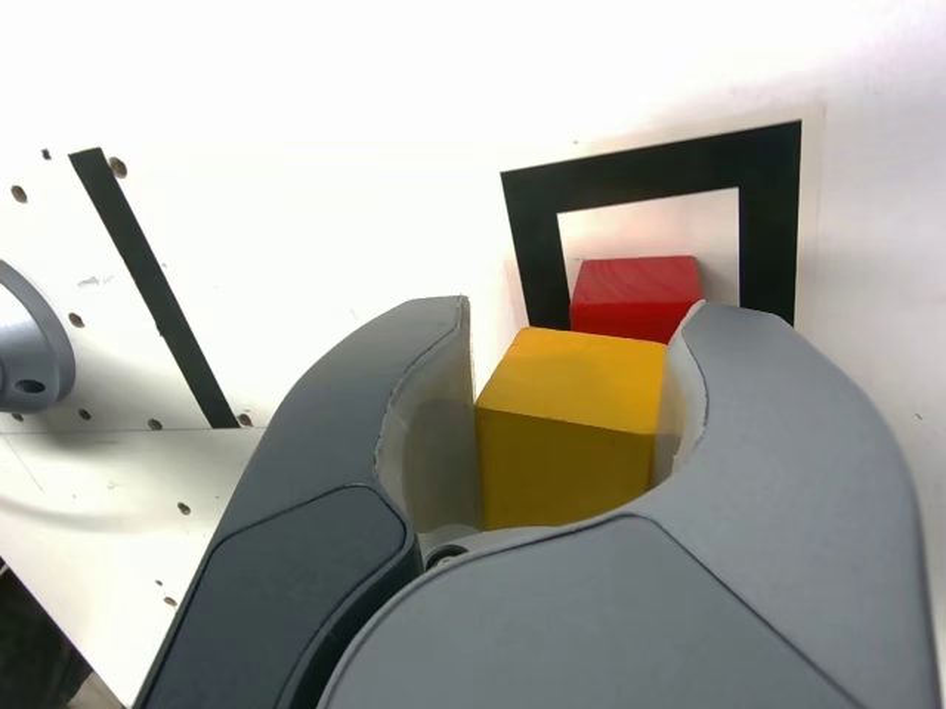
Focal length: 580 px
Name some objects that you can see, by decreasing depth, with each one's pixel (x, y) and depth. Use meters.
1. gray metal cylinder: [37, 361]; 0.308 m
2. red cube: [646, 299]; 0.182 m

